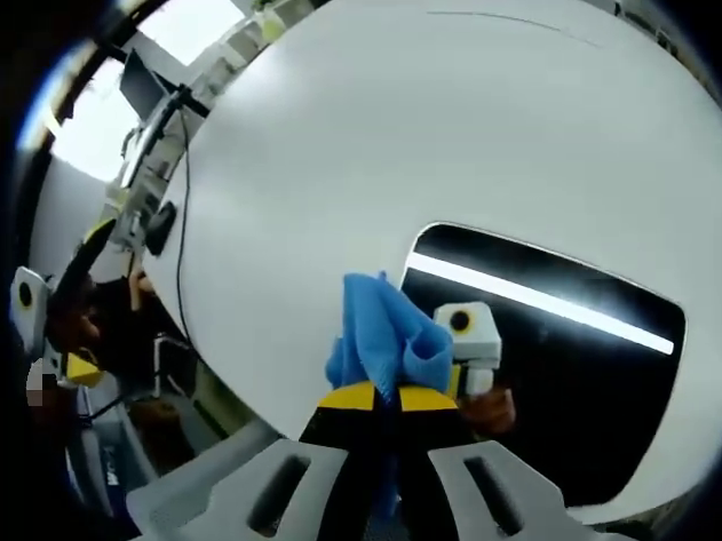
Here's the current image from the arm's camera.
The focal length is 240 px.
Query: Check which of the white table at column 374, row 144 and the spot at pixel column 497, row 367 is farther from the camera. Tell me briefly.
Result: The farther one is the white table at column 374, row 144.
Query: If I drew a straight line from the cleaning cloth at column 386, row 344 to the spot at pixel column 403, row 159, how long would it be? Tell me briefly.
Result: Just about 0.127m.
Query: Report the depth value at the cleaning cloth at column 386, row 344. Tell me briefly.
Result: About 0.109m from the camera.
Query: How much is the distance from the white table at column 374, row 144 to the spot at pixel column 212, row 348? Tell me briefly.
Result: approx 0.243m
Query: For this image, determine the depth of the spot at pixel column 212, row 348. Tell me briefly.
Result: I'd estimate 0.204m.
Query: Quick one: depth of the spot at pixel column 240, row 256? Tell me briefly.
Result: Close to 0.205m.
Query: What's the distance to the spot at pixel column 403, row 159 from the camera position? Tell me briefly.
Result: Approximately 0.160m.
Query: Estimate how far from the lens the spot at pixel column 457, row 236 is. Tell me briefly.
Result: Approximately 0.131m.
